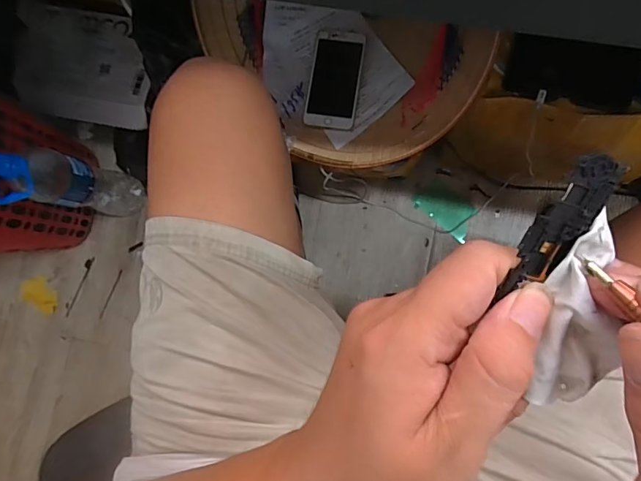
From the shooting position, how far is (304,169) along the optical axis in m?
0.896

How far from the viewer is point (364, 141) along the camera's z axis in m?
0.642

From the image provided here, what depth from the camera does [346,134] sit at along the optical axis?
65.6cm

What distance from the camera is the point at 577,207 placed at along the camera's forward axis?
14.3 centimetres

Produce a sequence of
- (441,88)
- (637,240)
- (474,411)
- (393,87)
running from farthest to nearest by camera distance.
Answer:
(393,87)
(441,88)
(637,240)
(474,411)

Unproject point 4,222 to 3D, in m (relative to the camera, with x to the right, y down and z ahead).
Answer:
(-0.488, -0.028, 0.734)

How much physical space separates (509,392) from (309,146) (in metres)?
0.565

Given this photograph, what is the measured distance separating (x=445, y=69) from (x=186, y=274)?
1.377 feet

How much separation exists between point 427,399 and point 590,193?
0.291 ft

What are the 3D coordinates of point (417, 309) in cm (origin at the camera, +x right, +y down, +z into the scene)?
(3.4, 2.4, 15.4)

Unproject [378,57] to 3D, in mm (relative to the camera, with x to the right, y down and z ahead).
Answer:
(88, -273, 657)

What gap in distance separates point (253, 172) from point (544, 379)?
0.304 metres

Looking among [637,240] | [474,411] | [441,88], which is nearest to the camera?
[474,411]

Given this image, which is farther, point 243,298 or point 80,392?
point 80,392

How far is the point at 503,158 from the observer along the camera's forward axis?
2.690ft

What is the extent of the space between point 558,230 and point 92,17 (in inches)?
39.22

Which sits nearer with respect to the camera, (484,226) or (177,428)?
(177,428)

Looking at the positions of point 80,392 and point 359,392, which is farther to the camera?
point 80,392

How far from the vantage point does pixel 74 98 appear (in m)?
0.943

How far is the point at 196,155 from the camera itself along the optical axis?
0.381 meters

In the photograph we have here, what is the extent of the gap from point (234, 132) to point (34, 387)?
2.792 feet

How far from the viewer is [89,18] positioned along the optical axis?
887 millimetres

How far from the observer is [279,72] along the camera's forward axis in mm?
676
